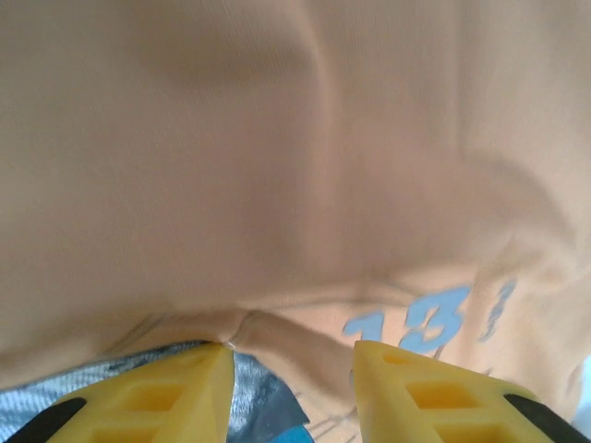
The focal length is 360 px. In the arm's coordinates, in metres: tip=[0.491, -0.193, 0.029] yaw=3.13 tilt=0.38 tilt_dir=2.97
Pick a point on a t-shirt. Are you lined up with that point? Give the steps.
T-shirt: at (278, 138)
Going straight down, the gripper lands at: (284, 342)
Offset right in the image ≈ -0.002 m
Offset up in the image ≈ 0.057 m
Image right, in the arm's axes = (cos(yaw), sin(yaw)) = (cos(3.13), sin(3.13)) = (-1.000, 0.012)
Image up, in the arm's axes = (-sin(yaw), cos(yaw)) = (-0.012, -1.000)
Move = offset right * image right + offset up * image up = -0.002 * (-1.000, 0.012) + 0.057 * (-0.012, -1.000) = (0.001, -0.057) m
New position = tip + move = (0.491, -0.193) + (0.001, -0.057) = (0.492, -0.250) m
Length of the move = sqrt(0.001^2 + (-0.057)^2) = 0.057 m
Lined up (within 0.02 m)? 0.057 >= 0.02, so no
